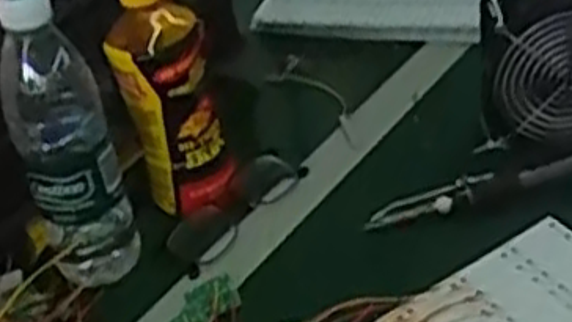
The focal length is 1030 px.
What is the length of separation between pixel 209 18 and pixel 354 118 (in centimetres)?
17.2

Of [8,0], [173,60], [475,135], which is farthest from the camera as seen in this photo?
[475,135]

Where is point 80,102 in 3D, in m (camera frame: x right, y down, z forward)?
(-0.141, -0.040, 0.719)

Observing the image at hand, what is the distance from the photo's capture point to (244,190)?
0.80m

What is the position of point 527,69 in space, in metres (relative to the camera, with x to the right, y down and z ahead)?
(0.184, -0.070, 0.773)

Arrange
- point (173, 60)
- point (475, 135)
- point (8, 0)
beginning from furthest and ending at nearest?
1. point (475, 135)
2. point (173, 60)
3. point (8, 0)

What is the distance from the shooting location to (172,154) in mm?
778

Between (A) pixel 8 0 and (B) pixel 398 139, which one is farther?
(B) pixel 398 139

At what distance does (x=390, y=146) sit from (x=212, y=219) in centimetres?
15.4

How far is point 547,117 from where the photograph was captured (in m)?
0.79

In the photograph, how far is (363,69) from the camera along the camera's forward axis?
40.26 inches

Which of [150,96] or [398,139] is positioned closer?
[150,96]

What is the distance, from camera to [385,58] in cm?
99.8

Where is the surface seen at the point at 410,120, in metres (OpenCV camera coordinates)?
(0.101, -0.033, 0.825)

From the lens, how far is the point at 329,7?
3.403ft

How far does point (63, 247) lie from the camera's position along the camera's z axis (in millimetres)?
754

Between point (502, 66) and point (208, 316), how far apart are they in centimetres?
29.3

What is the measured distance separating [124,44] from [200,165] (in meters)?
0.11

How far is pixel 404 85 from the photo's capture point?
0.92 metres

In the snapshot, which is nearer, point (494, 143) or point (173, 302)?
point (173, 302)

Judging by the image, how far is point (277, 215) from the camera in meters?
0.79

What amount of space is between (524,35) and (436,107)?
0.324ft

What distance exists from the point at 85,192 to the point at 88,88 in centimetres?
7.1
